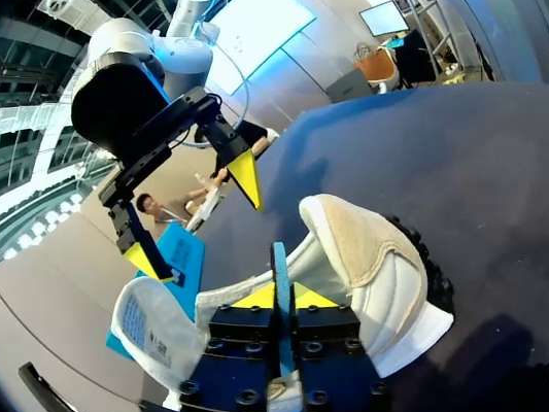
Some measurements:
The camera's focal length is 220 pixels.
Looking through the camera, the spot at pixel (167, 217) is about 2075 mm away.
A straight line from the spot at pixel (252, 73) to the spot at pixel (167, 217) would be 1624 mm long.
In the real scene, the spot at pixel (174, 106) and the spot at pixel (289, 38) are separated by 1843 mm, point to point.
